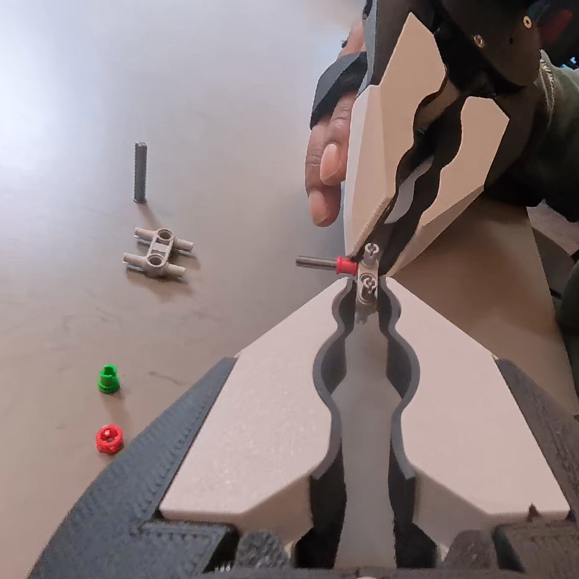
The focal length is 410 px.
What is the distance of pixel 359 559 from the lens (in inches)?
5.65

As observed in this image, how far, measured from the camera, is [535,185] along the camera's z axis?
0.35 m

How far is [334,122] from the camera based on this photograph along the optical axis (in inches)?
7.10

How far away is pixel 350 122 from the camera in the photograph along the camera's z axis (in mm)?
177

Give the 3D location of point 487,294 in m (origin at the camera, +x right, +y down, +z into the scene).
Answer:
(0.139, 0.004, 0.263)

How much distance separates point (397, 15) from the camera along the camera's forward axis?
0.17 m

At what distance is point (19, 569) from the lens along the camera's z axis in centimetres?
12.6

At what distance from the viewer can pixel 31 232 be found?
196 millimetres

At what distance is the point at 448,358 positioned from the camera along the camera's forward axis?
8.9cm

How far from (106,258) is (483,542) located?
18.4 cm

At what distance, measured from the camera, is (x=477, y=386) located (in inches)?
3.16

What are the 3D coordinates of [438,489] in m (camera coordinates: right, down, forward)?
(0.025, 0.033, 0.062)

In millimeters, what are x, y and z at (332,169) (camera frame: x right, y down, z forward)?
(22, -49, 176)
